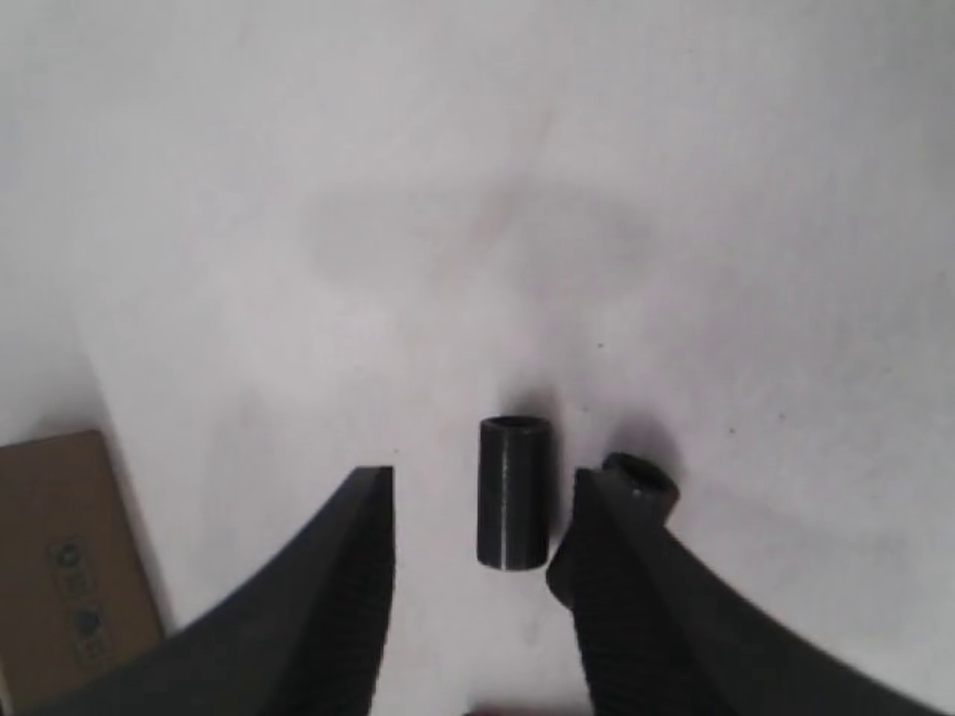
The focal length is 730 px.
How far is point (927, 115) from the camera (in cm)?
13.9
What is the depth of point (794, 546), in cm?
15.6
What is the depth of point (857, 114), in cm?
14.5
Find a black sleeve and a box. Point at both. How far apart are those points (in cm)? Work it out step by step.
Black sleeve: pixel (517, 491), depth ≈ 17.1 cm
Box: pixel (67, 567), depth ≈ 23.6 cm
Offset across the image ≈ 14.4 cm
Depth offset = 23.6 - 17.1 = 6.5 cm
Total distance = √(offset across the image² + depth offset²) = √(14.4² + 6.5²) = 15.8 cm
